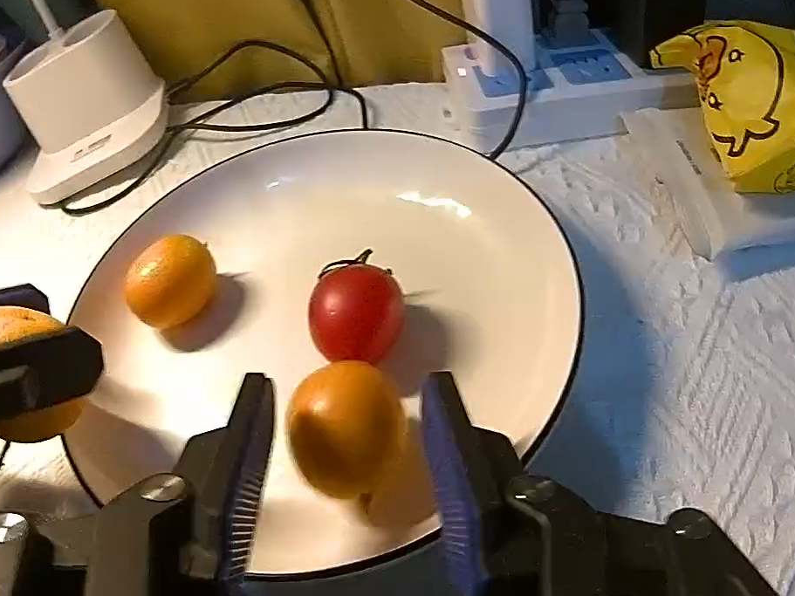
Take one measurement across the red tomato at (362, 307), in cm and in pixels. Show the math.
Real span ~ 2.9 cm
Edge pixels: (308, 307), (402, 307)
Span in pixels = 402 - 308 = 94 px
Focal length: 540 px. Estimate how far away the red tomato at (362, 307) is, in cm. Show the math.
Distance from the camera = focal length * real span / span in pixels = 540 * 2.9 / 94 = 16.7 cm
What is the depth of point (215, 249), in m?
0.221
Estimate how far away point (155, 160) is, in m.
0.297
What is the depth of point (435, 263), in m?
0.195
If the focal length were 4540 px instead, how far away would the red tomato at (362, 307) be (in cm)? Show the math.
Distance from the camera = focal length * real span / span in pixels = 4540 * 2.9 / 94 = 140.1 cm
